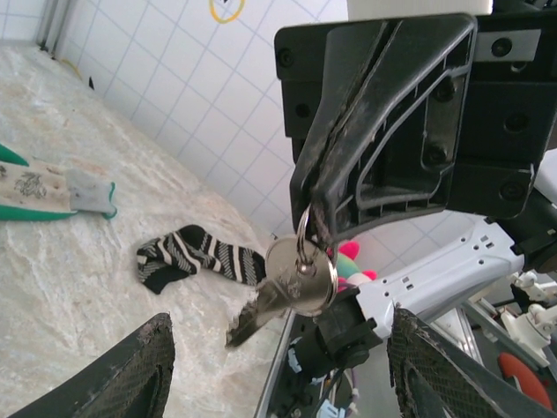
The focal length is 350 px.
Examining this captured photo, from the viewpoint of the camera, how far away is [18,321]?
337 mm

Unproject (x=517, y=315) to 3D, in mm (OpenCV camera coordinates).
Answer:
(873, 387, 1249)

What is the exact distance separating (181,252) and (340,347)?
0.858 feet

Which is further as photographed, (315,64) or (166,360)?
(315,64)

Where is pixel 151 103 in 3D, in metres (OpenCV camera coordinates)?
(-0.282, -0.233, 0.763)

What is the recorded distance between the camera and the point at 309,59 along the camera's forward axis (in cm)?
13.5

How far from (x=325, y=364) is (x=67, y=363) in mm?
310

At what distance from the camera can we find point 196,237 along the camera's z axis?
557 millimetres

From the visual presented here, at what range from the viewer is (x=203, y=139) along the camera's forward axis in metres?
0.766

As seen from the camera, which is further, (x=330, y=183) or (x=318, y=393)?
(x=318, y=393)

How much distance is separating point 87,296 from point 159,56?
52.8 cm

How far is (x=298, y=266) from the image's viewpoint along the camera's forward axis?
8.0cm

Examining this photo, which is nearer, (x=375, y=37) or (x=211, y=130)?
(x=375, y=37)

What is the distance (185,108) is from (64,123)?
24.4 centimetres

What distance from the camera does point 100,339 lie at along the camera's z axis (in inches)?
14.69

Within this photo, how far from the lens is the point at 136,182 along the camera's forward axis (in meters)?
0.590

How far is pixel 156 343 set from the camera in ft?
0.266

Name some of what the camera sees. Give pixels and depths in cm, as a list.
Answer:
- key (291,284): 8.3 cm
